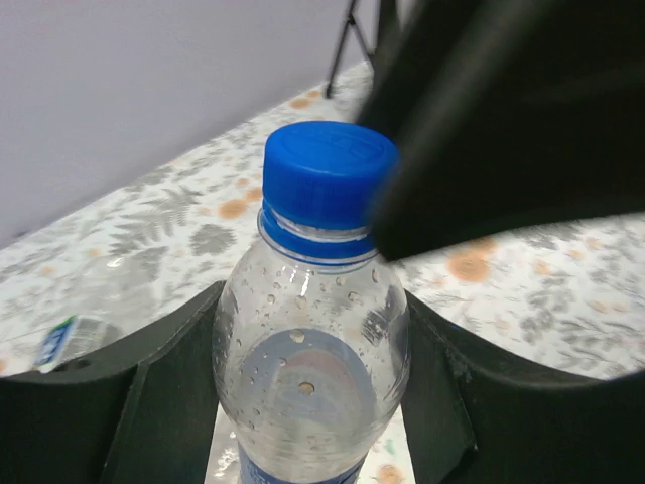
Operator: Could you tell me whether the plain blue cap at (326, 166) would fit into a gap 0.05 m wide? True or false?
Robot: true
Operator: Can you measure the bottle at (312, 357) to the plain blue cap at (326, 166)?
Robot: about 4.6 cm
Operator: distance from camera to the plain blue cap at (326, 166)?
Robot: about 7.6 cm
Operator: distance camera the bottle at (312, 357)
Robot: about 9.4 cm
